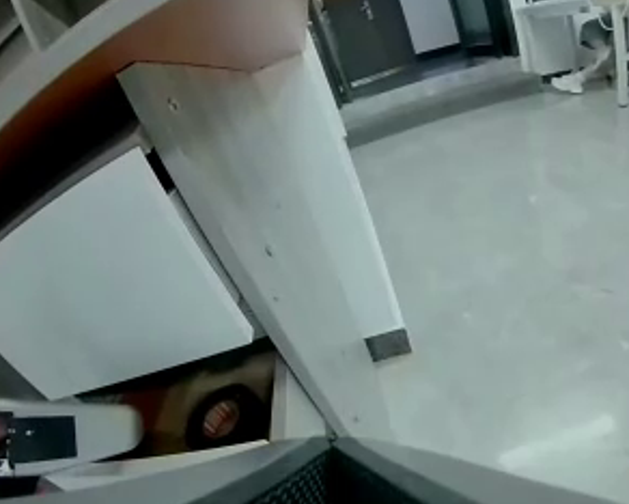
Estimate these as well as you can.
the point at (518, 54) camera range: 101.2 inches
depth to the point at (365, 169): 86.0 inches
distance the point at (552, 373) to the point at (444, 270): 19.5 inches
the point at (362, 483) range from camera: 3.1 inches
camera depth of the point at (552, 373): 23.3 inches
depth to the point at (408, 274): 42.8 inches
